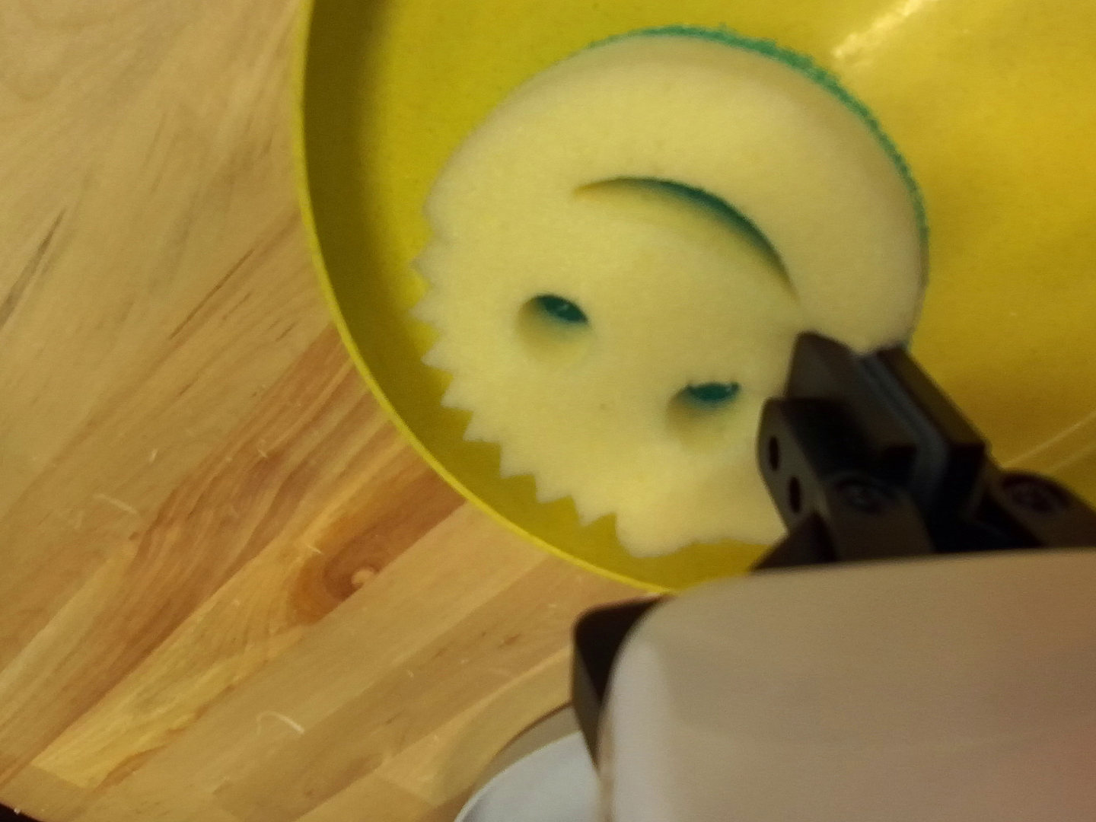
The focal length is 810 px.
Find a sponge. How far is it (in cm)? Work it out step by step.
Pixel: (678, 221)
Edge pixels: (461, 143), (789, 354)
Size in the image = √((789 - 461)² + (354 - 143)²) = 390 px
Real size ≈ 7.0 cm
Depth = focal length × real size / size in the image = 810 × 7.0 / 390 = 14.5 cm
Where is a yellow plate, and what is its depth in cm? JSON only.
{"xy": [1064, 109], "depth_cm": 18.5}
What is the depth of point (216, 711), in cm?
32.5
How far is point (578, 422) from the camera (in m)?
0.164
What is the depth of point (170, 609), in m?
0.294
